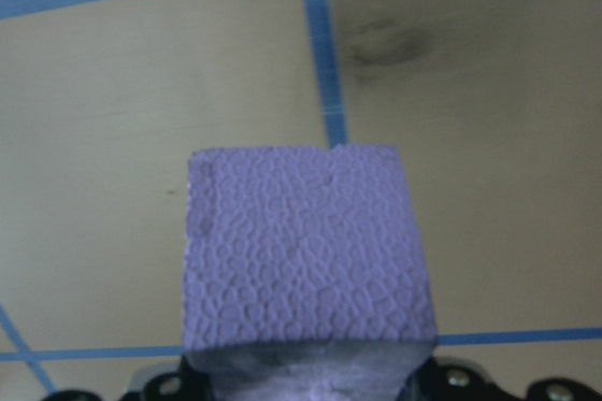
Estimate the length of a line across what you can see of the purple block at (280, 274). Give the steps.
Actual span ≈ 5.3 cm
Opposite edges: (184, 277), (426, 272)
Span in the image = √((426 - 184)² + (277 - 272)²) = 242 px
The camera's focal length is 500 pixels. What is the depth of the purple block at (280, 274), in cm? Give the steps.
Distance from the camera = focal length × actual span / span in the image = 500 × 5.3 / 242 = 11.0 cm
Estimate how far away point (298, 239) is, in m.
0.11
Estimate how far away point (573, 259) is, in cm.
25.9
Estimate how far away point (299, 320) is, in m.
0.10
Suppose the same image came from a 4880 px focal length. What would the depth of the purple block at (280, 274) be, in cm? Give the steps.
Distance from the camera = focal length × actual span / span in the image = 4880 × 5.3 / 242 = 106.9 cm
